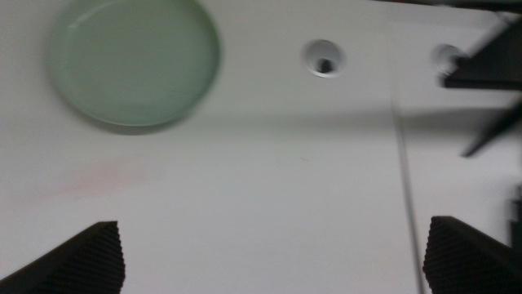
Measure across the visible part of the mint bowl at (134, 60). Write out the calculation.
Actual size ≈ 19.0 cm
Edges: (46, 64), (218, 64)
Size in the image = 218 - 46 = 172 px
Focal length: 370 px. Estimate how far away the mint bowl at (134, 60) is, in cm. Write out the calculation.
Depth = focal length × actual size / size in the image = 370 × 19.0 / 172 = 40.9 cm
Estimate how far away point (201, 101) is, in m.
0.429
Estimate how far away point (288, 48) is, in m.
0.479
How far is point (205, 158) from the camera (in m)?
0.410
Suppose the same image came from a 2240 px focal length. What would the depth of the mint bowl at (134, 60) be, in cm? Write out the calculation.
Depth = focal length × actual size / size in the image = 2240 × 19.0 / 172 = 247.4 cm
